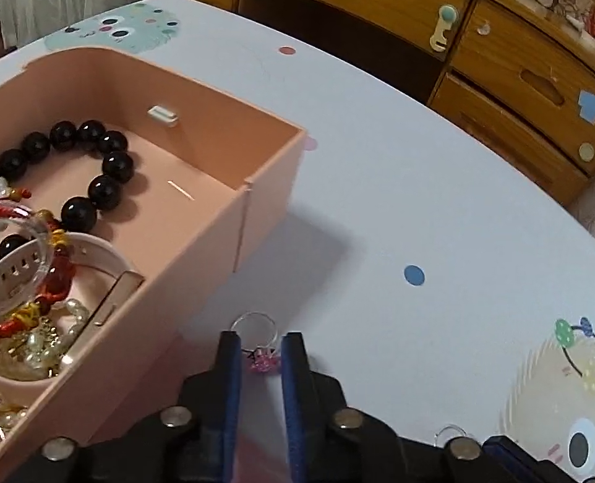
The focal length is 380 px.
Q1. Are the camera and the spot at (256,261) more than 3.8 inches apart?
A1. yes

Q2. how far is it the table at (441,201) to the pink jewelry box at (268,182)
I need it in inches. Just the number.
A2. 4.6

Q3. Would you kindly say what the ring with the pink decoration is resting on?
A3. The ring is on the white table, next to the open box.

Q4. Distance of the table at (441,201) from the lens (inches)? Just the number.
A4. 7.9

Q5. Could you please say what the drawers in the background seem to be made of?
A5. They seem to be made of wood.

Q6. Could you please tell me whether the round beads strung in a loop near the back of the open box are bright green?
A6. No, those round beads are black.

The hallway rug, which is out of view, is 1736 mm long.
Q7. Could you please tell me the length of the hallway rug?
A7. The hallway rug is 1736 mm long.

